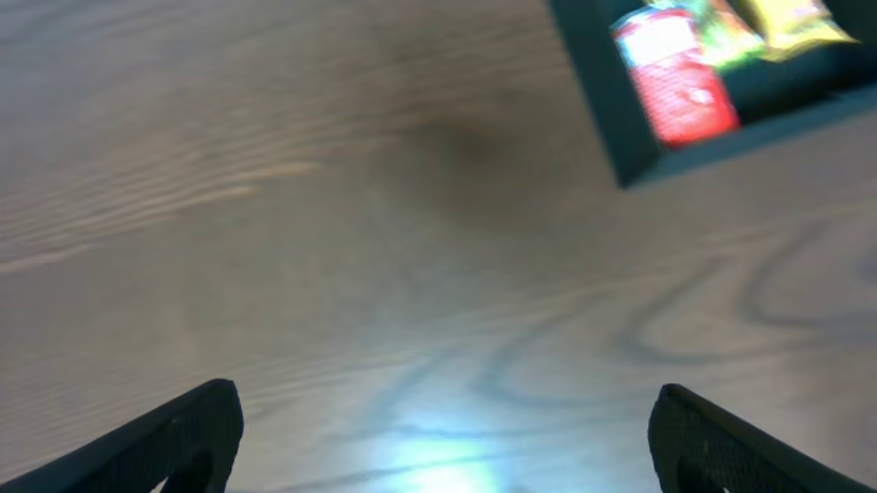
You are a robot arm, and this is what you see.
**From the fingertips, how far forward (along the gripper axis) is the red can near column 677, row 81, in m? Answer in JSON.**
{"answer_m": 0.244}

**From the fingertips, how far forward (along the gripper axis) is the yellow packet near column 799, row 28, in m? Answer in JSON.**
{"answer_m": 0.302}

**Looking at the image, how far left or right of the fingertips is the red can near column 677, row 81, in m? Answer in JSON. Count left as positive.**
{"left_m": -0.158}

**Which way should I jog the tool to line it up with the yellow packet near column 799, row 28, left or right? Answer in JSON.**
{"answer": "right"}

